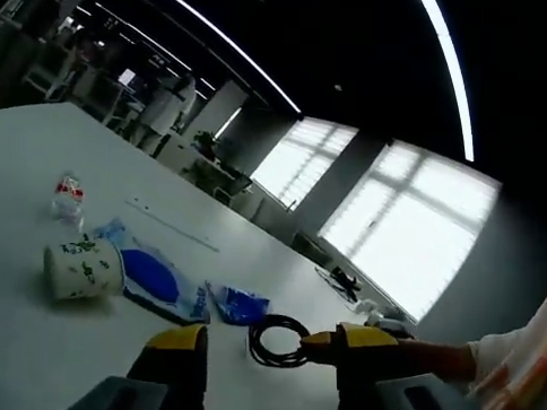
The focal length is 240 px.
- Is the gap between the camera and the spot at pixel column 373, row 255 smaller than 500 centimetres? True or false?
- True
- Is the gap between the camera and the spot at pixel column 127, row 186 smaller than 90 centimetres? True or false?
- True
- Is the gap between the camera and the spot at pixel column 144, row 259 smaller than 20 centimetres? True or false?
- False
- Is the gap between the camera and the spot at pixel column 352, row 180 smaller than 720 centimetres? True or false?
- True
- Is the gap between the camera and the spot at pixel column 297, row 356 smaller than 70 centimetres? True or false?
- True
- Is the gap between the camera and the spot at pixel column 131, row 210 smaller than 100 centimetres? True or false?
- True
